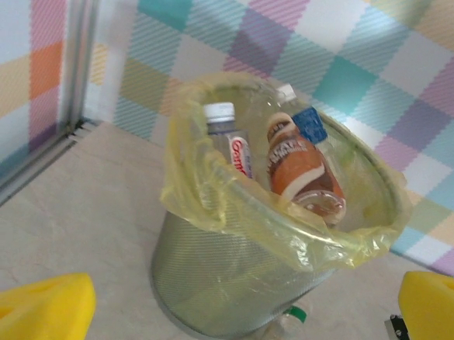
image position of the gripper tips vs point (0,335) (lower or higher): higher
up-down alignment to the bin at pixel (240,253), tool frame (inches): down 5
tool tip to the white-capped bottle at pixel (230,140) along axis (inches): 8
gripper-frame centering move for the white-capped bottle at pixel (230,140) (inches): left 1, down 1
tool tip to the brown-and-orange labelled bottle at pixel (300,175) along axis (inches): 6
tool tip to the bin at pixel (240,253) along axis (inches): 6
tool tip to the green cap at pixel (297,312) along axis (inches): 10
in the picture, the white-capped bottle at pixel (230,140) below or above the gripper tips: above
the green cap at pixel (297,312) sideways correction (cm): right 8
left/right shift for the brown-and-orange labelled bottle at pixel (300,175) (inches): right 2
